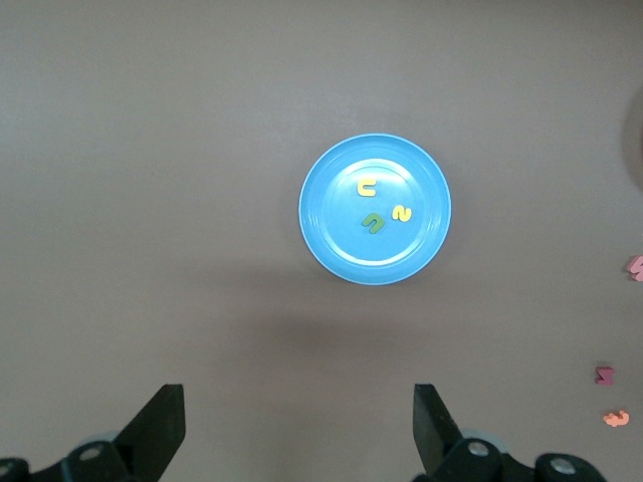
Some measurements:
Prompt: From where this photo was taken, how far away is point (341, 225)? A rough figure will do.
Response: 53 centimetres

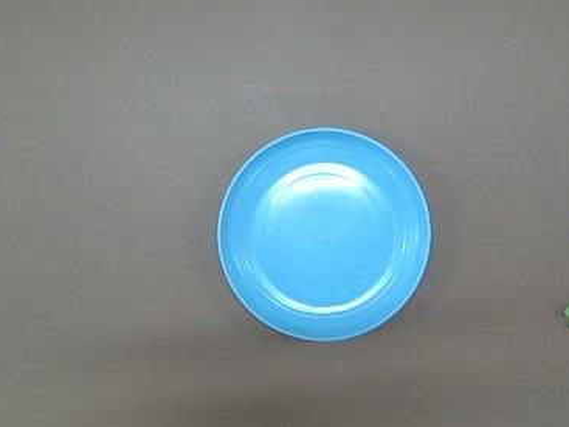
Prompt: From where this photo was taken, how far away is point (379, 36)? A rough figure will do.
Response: 58 centimetres

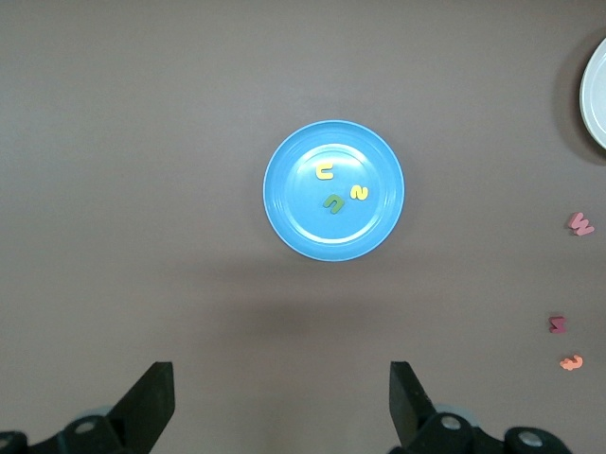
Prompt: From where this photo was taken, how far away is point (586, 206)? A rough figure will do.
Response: 54 centimetres

